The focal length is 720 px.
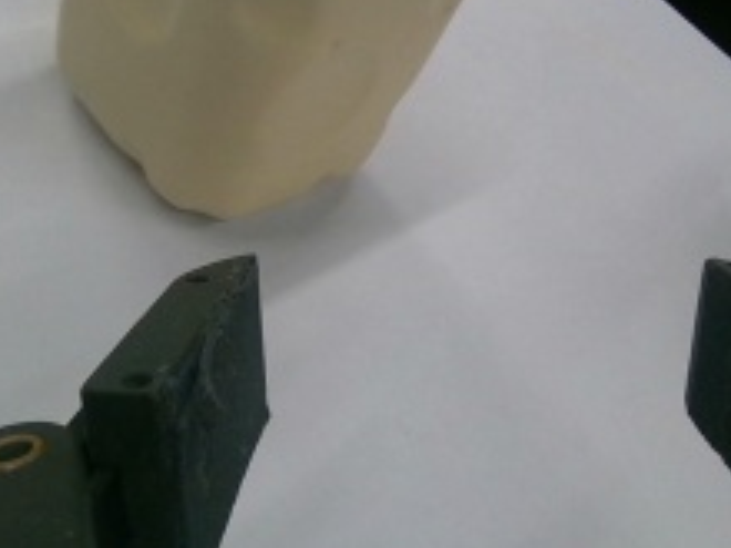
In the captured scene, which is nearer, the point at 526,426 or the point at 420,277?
the point at 526,426

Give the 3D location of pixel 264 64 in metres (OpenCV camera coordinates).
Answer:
(-0.022, -0.047, 0.164)

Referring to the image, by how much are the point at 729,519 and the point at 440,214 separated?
14.2cm

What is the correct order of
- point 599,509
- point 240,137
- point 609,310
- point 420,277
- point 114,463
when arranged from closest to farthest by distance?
point 114,463, point 240,137, point 599,509, point 420,277, point 609,310

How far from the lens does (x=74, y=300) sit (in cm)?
18.5

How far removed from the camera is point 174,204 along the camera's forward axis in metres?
0.206

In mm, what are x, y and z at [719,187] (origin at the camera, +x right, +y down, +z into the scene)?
(180, -44, 358)

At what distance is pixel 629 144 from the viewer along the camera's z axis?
13.74 inches

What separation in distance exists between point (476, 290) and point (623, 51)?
0.778ft

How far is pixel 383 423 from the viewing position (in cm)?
19.9

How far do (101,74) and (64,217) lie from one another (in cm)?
4.0

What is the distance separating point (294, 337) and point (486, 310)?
71 millimetres

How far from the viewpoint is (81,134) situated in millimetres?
218

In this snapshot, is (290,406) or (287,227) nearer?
(290,406)

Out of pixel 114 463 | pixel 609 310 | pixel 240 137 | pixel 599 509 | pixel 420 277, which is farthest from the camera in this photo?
pixel 609 310

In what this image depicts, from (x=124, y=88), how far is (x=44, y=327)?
6.5 centimetres

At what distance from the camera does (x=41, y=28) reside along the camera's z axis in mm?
238

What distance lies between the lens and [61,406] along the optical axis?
16.8cm

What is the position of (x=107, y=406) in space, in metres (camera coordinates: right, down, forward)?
(-0.025, 0.013, 0.071)

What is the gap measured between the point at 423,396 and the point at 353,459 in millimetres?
32

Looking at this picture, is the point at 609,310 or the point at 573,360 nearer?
the point at 573,360

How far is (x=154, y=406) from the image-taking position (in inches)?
2.78

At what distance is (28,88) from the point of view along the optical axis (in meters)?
0.221
